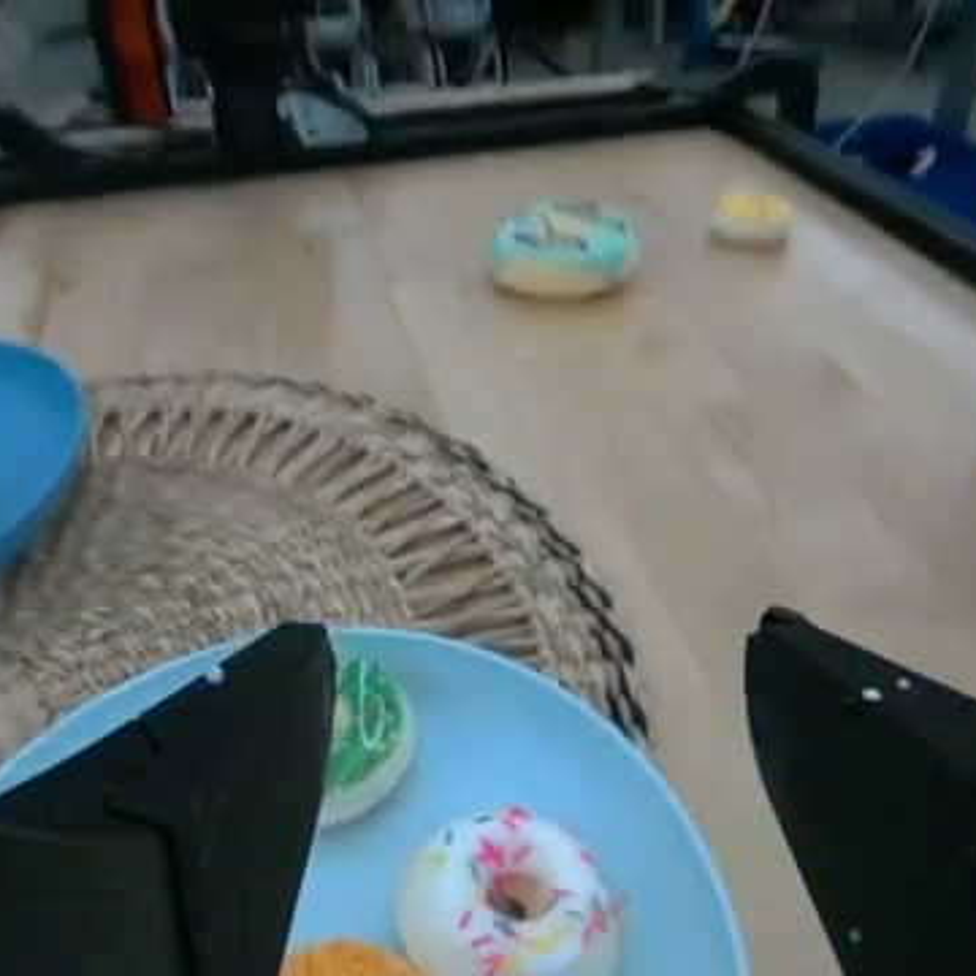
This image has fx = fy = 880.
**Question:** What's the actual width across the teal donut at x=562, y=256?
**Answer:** About 3.0 in

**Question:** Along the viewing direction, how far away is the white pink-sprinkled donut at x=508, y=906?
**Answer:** About 7.3 in

